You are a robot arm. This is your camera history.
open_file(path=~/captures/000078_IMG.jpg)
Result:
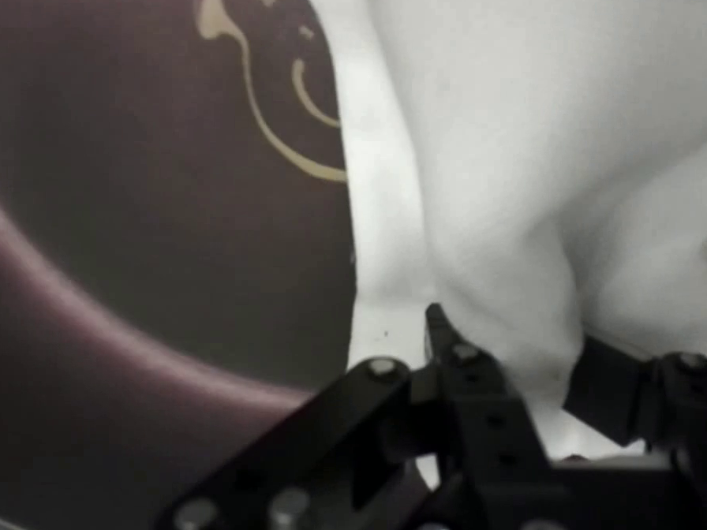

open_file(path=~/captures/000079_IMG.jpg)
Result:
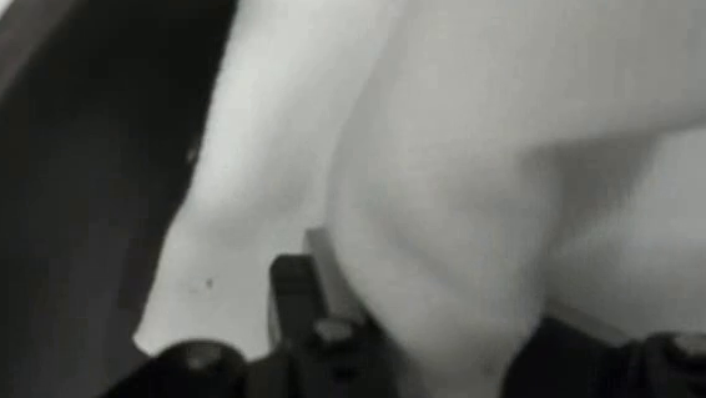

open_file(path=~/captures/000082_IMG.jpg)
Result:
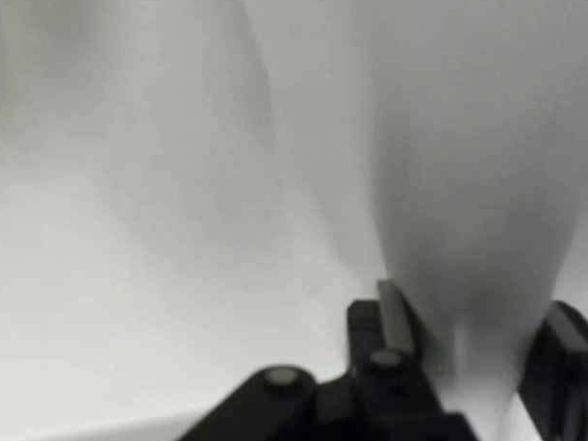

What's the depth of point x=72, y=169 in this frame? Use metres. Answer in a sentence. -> From the viewpoint of this photo, point x=72, y=169 is 0.21 metres away.
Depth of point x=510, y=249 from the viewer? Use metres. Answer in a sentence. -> From where the picture was taken, point x=510, y=249 is about 0.14 metres away.
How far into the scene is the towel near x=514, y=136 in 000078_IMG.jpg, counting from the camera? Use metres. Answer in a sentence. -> The towel near x=514, y=136 in 000078_IMG.jpg is at a depth of 0.12 metres.
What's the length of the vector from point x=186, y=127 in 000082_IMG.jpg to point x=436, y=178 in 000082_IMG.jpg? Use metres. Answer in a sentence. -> The real-world distance between point x=186, y=127 in 000082_IMG.jpg and point x=436, y=178 in 000082_IMG.jpg is approximately 0.09 metres.
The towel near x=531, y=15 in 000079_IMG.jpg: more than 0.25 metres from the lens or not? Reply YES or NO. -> NO
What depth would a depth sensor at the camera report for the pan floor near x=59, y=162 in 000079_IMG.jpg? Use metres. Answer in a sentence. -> The image puts the pan floor near x=59, y=162 in 000079_IMG.jpg at a depth of 0.16 metres.
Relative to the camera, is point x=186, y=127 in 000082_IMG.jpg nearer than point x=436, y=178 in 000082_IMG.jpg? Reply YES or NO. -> NO
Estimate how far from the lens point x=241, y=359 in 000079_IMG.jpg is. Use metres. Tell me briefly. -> Point x=241, y=359 in 000079_IMG.jpg sits 0.12 metres from the camera.
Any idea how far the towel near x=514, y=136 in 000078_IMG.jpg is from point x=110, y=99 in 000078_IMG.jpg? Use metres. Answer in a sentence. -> The towel near x=514, y=136 in 000078_IMG.jpg and point x=110, y=99 in 000078_IMG.jpg are 0.11 metres apart.
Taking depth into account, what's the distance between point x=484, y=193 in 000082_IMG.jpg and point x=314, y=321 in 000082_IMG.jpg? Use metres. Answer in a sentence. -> The 3D distance between point x=484, y=193 in 000082_IMG.jpg and point x=314, y=321 in 000082_IMG.jpg comes to 0.12 metres.
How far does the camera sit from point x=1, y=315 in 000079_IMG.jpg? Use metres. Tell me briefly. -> Measured from the camera, point x=1, y=315 in 000079_IMG.jpg is 0.17 metres away.
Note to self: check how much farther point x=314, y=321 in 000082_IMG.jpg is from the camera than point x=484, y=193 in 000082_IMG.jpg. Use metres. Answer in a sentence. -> The front-to-back separation from point x=484, y=193 in 000082_IMG.jpg back to point x=314, y=321 in 000082_IMG.jpg is 0.10 metres.
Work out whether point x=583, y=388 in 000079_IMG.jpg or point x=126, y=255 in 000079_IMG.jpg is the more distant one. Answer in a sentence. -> Between point x=126, y=255 in 000079_IMG.jpg and point x=583, y=388 in 000079_IMG.jpg, the one that lies farther from the camera is point x=126, y=255 in 000079_IMG.jpg.
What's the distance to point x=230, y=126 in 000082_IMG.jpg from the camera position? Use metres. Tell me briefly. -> Point x=230, y=126 in 000082_IMG.jpg appears at a camera distance of 0.20 metres.
